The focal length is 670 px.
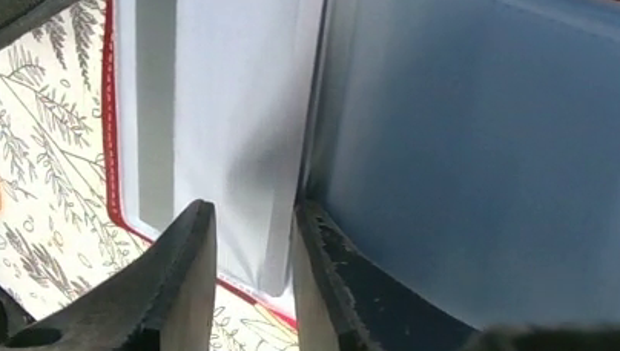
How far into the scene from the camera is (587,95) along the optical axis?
10.4cm

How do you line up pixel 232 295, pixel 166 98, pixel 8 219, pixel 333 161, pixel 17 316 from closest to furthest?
pixel 333 161
pixel 166 98
pixel 232 295
pixel 8 219
pixel 17 316

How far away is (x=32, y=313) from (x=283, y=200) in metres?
0.197

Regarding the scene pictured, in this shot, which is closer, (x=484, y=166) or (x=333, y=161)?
(x=484, y=166)

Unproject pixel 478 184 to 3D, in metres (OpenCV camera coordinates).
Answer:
(0.029, 0.001, 0.121)

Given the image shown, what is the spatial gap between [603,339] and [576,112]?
7.8 cm

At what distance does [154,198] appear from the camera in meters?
0.181

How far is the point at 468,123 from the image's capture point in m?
0.118

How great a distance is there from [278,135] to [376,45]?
0.105 feet

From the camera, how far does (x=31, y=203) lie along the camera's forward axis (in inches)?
10.01

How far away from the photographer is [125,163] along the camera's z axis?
0.182 meters

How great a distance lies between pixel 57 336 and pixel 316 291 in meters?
0.042

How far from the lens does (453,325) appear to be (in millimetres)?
83

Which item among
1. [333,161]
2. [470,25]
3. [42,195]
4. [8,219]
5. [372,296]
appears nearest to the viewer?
[372,296]

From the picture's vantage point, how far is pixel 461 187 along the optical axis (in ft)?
0.404

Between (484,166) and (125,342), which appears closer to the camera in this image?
(125,342)

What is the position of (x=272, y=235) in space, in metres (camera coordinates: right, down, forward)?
(-0.009, 0.014, 0.157)

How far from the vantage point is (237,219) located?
0.163m

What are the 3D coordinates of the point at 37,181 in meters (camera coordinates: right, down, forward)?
(-0.103, 0.002, 0.243)

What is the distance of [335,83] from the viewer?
13.3 centimetres

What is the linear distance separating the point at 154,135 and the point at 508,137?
0.305 ft

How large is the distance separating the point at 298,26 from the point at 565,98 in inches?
2.05
